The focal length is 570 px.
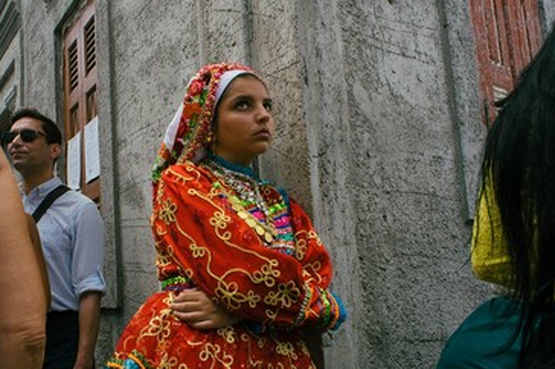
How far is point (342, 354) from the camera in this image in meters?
1.98

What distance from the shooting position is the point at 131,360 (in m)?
1.62

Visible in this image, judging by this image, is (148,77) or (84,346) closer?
(84,346)

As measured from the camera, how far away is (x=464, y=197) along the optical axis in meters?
2.56

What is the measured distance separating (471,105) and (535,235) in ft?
6.68

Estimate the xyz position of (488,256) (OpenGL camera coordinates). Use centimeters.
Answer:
(48, -17, -134)

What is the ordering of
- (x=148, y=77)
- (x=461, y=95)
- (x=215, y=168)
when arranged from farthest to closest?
(x=148, y=77) → (x=461, y=95) → (x=215, y=168)

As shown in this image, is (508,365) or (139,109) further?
(139,109)

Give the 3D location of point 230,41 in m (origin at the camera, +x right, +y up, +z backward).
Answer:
(-0.20, 0.60, -2.46)

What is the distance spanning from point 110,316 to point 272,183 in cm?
187

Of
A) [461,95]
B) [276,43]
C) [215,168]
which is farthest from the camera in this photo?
[461,95]

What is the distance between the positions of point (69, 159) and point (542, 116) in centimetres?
436

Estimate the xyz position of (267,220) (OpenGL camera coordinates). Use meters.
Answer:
(-0.03, -0.11, -1.81)

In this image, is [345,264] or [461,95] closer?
[345,264]

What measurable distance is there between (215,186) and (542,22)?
273 cm

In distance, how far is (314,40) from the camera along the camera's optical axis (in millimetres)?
2180

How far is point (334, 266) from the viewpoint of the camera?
2.02 m

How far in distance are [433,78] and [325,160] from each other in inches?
32.1

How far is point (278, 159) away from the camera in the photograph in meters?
2.20

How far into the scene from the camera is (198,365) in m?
1.56

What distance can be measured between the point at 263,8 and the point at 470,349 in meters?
1.53

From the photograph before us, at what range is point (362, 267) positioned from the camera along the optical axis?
2117mm

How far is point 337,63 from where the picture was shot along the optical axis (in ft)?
7.27
